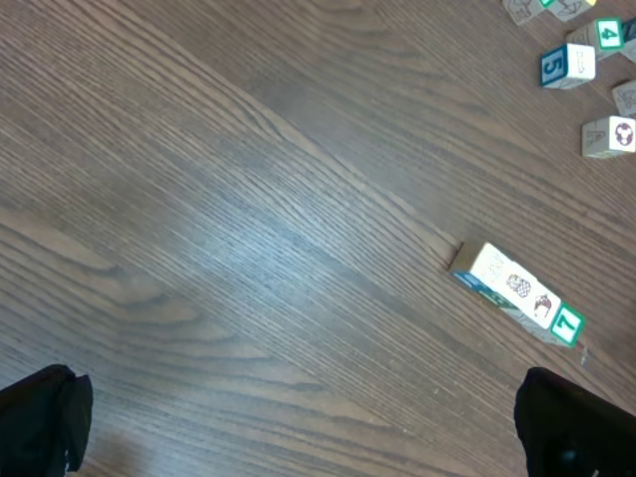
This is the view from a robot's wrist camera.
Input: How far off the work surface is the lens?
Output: It's 32.4 cm up.
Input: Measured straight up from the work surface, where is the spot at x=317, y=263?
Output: Its height is 0.0 cm.
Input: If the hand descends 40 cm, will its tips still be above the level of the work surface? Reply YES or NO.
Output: NO.
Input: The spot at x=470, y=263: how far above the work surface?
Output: Its height is 2.3 cm.
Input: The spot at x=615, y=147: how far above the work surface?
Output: It's 3.0 cm up.
